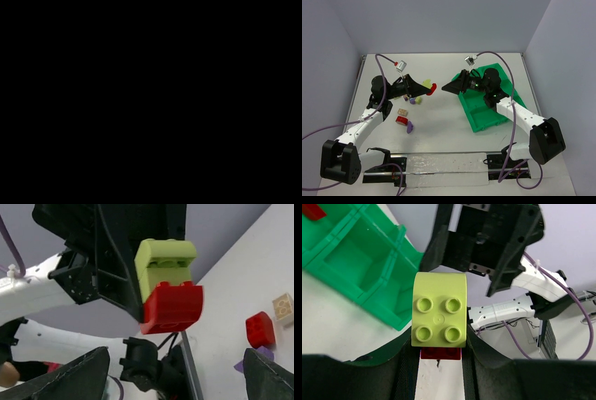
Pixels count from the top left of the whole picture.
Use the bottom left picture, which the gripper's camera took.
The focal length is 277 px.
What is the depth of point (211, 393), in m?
0.529
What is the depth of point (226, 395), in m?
0.495
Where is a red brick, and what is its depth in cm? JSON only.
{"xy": [174, 306], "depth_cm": 17.0}
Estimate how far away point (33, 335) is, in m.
0.471
